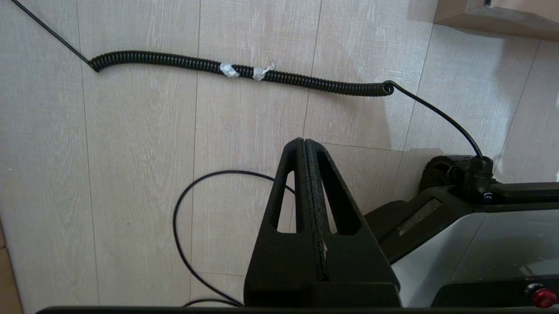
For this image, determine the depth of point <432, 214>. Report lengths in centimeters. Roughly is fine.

38

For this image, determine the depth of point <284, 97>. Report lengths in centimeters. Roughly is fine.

53

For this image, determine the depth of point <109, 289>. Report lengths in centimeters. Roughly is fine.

62

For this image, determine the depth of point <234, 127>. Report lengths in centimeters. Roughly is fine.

54

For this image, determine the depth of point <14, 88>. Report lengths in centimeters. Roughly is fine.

51

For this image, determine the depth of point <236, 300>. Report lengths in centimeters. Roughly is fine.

64

